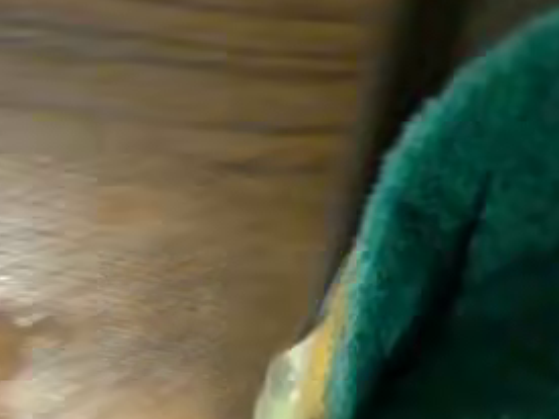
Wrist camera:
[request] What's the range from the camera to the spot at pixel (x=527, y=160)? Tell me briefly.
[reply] Looks like 10.2cm.
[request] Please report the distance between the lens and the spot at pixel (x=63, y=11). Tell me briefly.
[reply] About 11.3cm from the camera.
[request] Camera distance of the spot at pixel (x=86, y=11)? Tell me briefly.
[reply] Around 11.2cm.
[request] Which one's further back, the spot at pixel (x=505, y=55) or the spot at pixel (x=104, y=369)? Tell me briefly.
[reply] The spot at pixel (x=104, y=369).
